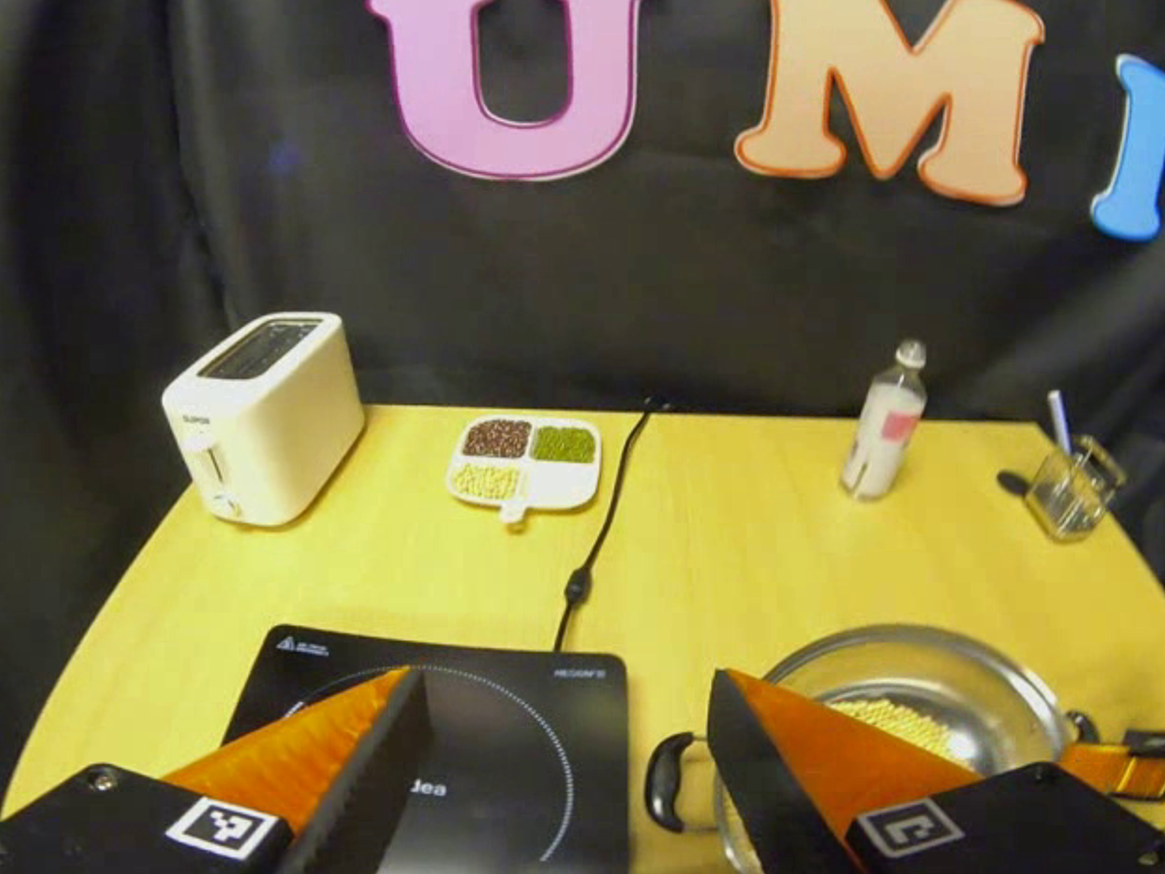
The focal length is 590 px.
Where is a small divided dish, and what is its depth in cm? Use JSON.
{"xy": [521, 458], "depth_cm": 63.9}
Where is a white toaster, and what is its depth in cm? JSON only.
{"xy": [264, 396], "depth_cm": 49.0}
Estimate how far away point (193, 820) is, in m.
0.057
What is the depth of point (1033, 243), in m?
0.492
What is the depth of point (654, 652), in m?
0.430
